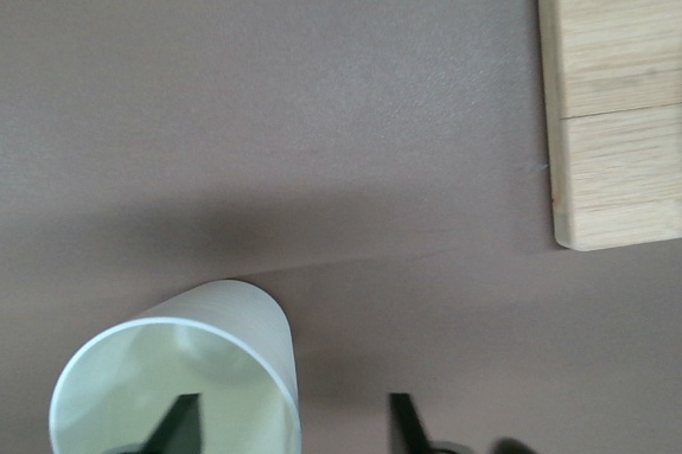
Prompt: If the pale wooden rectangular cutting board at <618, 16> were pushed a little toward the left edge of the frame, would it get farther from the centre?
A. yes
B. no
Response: B

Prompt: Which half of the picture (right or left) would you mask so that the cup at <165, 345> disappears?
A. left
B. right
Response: A

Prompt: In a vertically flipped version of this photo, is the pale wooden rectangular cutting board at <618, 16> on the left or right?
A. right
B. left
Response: A

